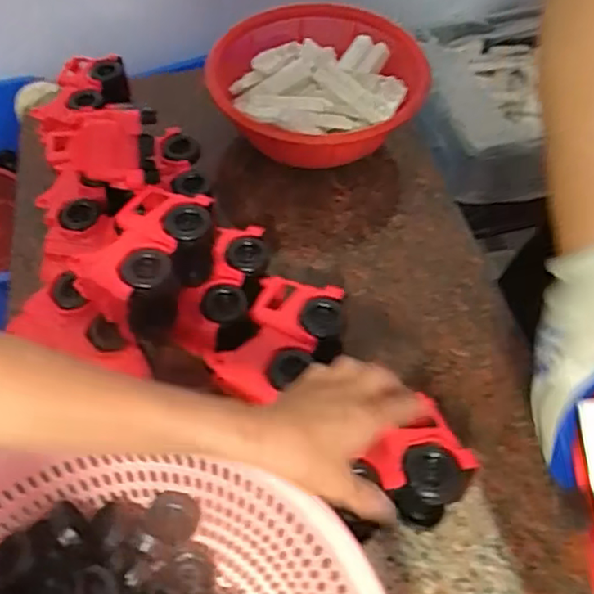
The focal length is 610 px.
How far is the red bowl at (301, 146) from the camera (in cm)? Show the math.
Edge pixels: (205, 85), (430, 85)
Real size ≈ 32.2 cm
Size in pixels = 430 - 205 = 225 px
Depth = focal length · real size / size in pixels = 610 · 32.2 / 225 = 87.3 cm
